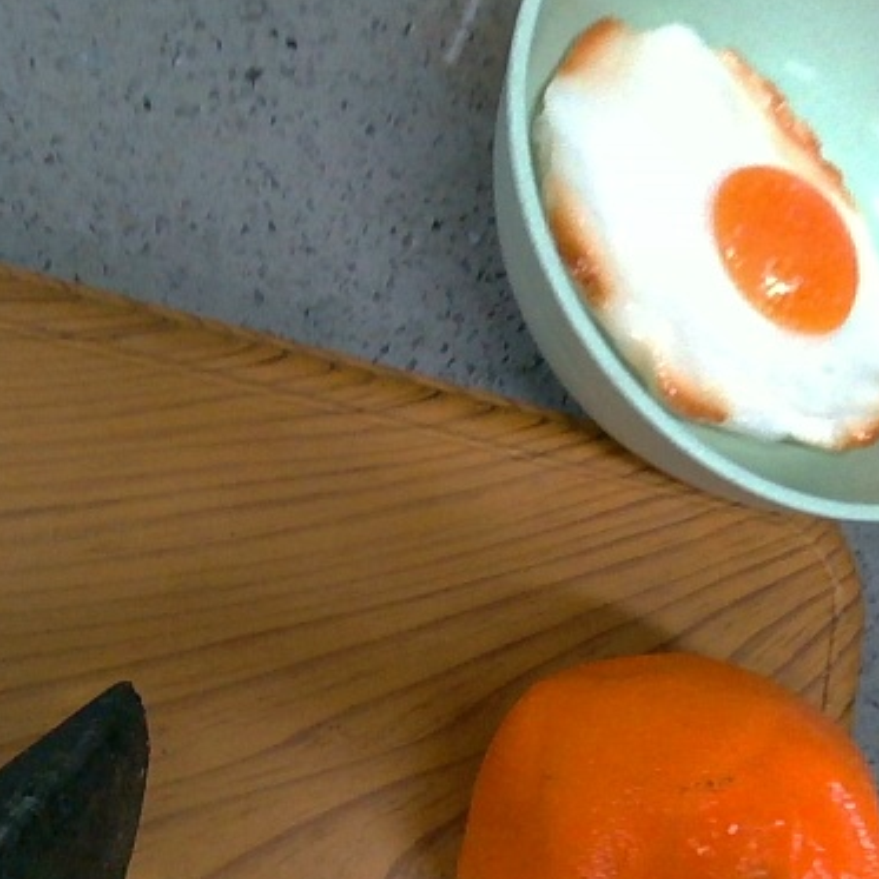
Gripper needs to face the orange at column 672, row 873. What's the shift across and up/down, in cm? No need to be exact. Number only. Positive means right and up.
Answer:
+2, -4
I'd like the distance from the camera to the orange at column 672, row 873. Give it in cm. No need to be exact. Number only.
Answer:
13
